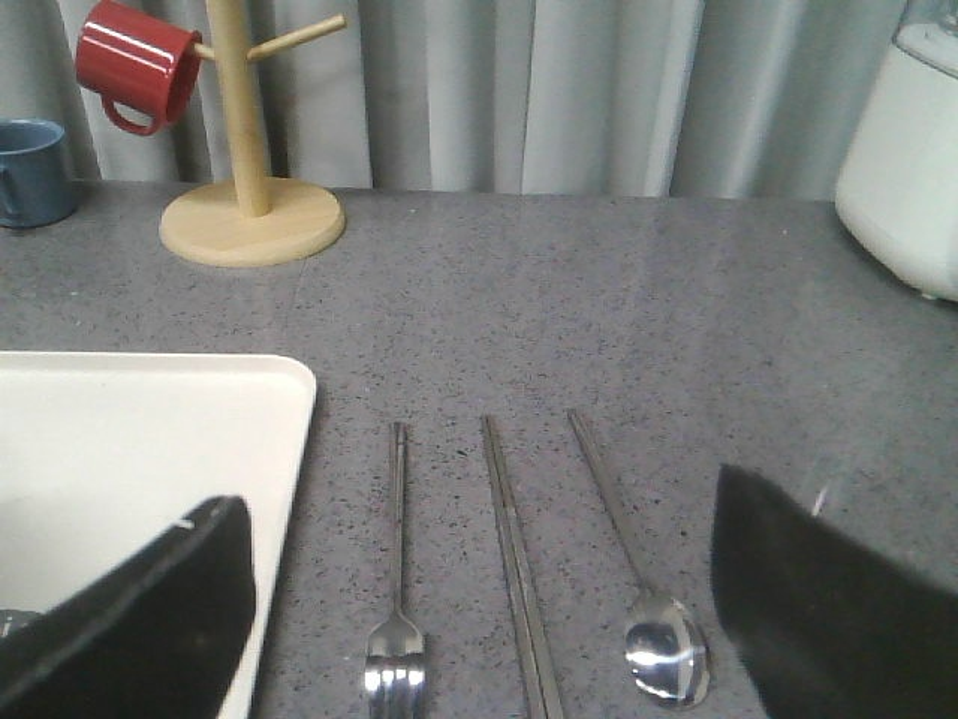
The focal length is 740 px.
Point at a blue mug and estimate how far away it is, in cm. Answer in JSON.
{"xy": [33, 168], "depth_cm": 58.5}
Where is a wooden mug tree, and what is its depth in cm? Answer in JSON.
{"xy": [247, 180], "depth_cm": 60.1}
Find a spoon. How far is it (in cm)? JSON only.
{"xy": [644, 601], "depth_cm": 34.4}
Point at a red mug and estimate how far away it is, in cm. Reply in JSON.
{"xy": [139, 63], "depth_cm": 51.9}
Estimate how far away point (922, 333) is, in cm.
54.0
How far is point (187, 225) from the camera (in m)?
0.598
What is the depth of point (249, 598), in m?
0.109
